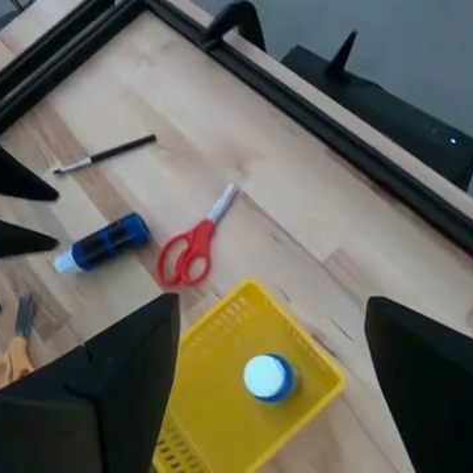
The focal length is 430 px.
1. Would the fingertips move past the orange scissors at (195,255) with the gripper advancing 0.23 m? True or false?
False.
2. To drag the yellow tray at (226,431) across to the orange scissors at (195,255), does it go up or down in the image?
Up.
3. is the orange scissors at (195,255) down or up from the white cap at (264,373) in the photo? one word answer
Up.
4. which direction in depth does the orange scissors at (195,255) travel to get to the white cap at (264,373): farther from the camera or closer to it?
Closer.
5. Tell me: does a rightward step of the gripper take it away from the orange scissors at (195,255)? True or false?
True.
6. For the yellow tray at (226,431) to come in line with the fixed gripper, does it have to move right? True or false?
True.
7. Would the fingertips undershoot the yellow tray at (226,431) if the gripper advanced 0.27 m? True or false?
False.
